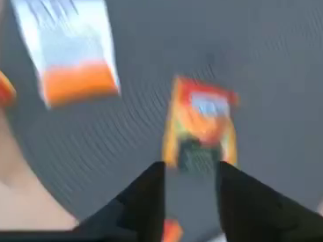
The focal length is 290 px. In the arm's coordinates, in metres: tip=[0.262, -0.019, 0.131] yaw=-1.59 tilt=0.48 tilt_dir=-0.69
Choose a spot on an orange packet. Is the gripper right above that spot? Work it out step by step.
Orange packet: pixel (201, 124)
Going straight down, the gripper lands at: (128, 152)
Error right in the picture ≈ 0.064 m
Error up in the picture ≈ 0.023 m
Picture right, in the arm's axes = (cos(yaw), sin(yaw)) = (cos(-1.59), sin(-1.59)) = (-0.019, -1.000)
Picture up, in the arm's axes = (-sin(yaw), cos(yaw)) = (1.000, -0.019)
Move = error right * picture right + error up * picture up = 0.064 * (-0.019, -1.000) + 0.023 * (1.000, -0.019) = (0.022, -0.064) m
New position = tip + move = (0.262, -0.019) + (0.022, -0.064) = (0.284, -0.083) m
Length of the move = sqrt(0.022^2 + (-0.064)^2) = 0.068 m
Lined up (within 0.02 m)? 0.068 >= 0.02, so no
